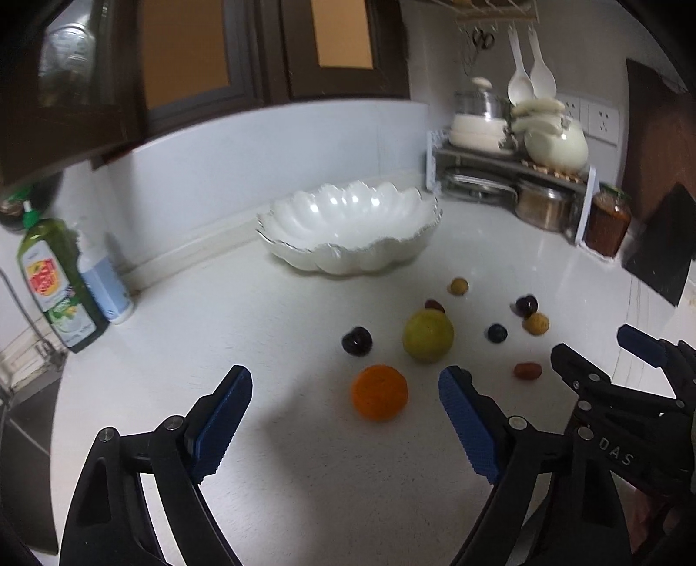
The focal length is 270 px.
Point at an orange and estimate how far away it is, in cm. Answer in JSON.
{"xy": [379, 392], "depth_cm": 18.9}
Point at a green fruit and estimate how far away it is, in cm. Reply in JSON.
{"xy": [427, 335], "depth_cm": 22.2}
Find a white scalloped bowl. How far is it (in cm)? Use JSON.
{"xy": [348, 256], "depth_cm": 30.3}
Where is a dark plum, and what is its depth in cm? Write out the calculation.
Location: (357, 341)
Edges: (346, 352), (370, 333)
Size in the image = √((370 - 346)² + (352 - 333)²) = 31 px
True size ≈ 2.9 cm
Depth = focal length · true size / size in the image = 270 · 2.9 / 31 = 25.3 cm
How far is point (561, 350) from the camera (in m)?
0.125
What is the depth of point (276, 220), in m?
0.437
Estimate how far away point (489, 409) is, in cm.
7.3
